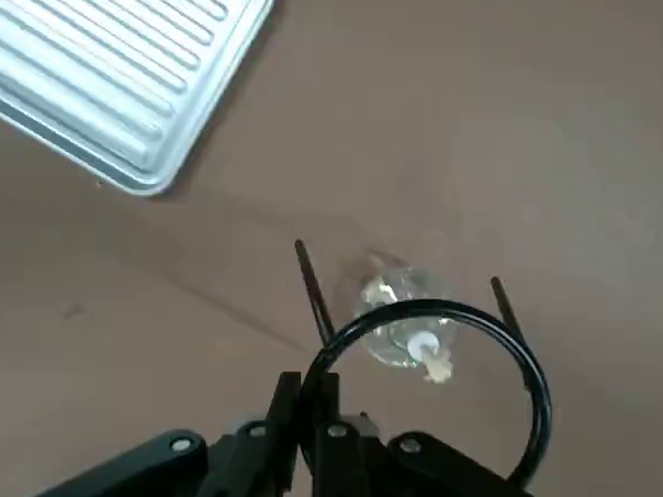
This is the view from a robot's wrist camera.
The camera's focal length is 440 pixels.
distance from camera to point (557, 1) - 327mm
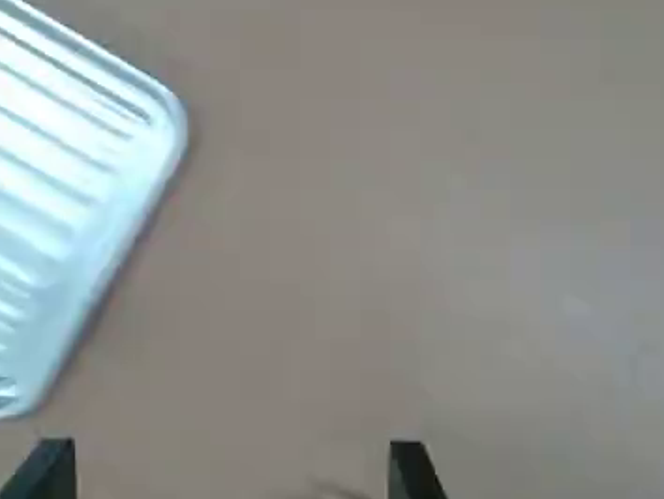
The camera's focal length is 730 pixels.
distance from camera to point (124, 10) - 375mm
